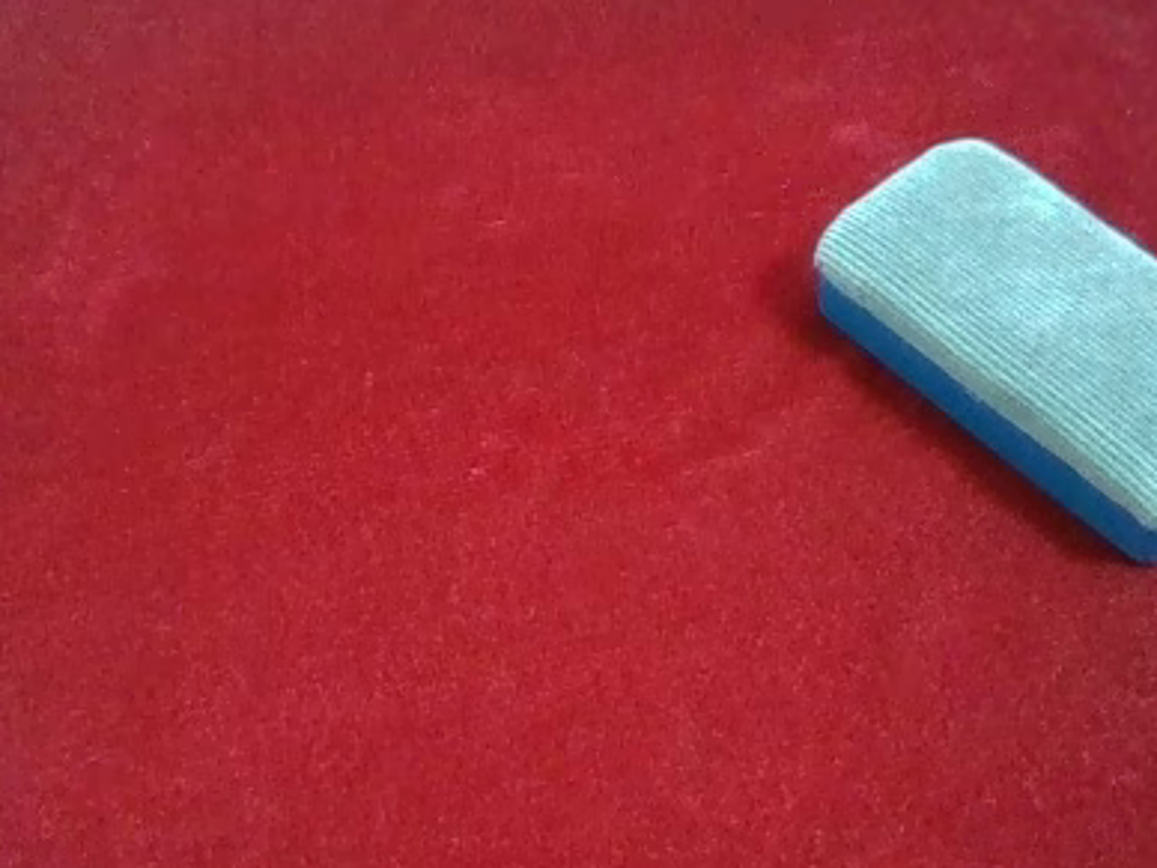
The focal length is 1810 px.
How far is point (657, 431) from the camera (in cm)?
44.1
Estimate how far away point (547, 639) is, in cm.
41.3
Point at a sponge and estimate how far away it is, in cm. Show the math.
Pixel: (1069, 338)
Opposite edges: (982, 440), (1135, 246)
Span in the image = √((1135 - 982)² + (440 - 246)²) = 247 px
True span ≈ 5.6 cm
Distance = focal length · true span / span in the image = 1810 · 5.6 / 247 = 41.0 cm
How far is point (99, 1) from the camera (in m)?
0.54
